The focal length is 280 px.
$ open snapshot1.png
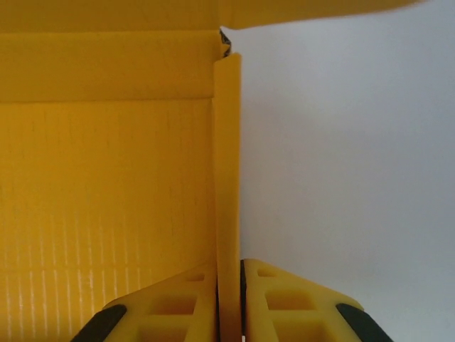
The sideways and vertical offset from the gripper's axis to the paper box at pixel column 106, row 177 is 4.7 cm left and 2.5 cm up.
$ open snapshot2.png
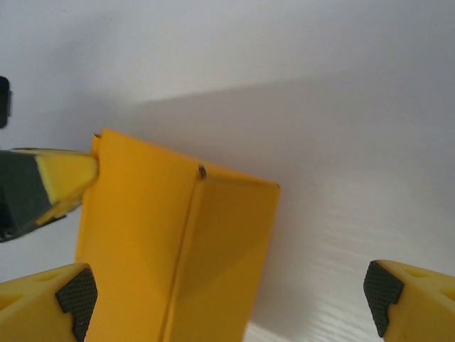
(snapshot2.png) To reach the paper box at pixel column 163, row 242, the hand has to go left.
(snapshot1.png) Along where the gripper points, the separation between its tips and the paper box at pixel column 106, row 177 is 2.4 cm.
